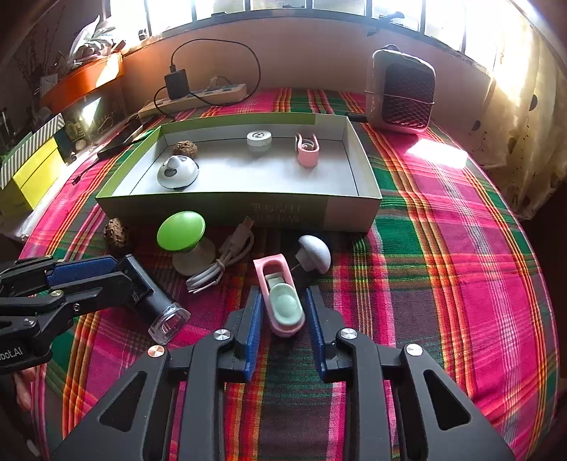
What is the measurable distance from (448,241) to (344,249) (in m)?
0.102

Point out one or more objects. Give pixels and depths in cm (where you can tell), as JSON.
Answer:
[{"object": "pink-and-mint clip", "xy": [281, 301], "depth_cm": 10.5}, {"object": "small heater", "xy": [402, 92], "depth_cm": 22.2}, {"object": "white cable", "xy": [220, 266]}, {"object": "green mushroom knob", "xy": [181, 231], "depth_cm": 12.5}, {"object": "clear cap", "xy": [169, 324]}, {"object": "shallow green-edged box", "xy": [226, 205], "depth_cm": 14.5}]

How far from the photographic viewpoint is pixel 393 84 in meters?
0.216

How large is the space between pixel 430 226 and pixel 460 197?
9.0cm

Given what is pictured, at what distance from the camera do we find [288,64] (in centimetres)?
39.7

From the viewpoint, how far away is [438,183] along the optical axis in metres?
0.204

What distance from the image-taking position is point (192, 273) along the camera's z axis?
0.138 meters

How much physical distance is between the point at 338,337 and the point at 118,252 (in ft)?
0.545

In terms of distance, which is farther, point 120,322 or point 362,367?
point 120,322

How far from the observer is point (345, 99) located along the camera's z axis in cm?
38.6

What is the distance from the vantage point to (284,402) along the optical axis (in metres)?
0.091

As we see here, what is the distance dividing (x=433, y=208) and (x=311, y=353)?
174 millimetres

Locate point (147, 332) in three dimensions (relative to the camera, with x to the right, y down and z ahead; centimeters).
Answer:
(-8.8, 6.2, 11.3)

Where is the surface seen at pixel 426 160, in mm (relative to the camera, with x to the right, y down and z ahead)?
(197, -106, 236)

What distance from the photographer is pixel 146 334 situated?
0.112 meters

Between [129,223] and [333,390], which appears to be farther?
[129,223]

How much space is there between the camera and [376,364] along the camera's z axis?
60mm

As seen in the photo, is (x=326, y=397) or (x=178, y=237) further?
(x=178, y=237)
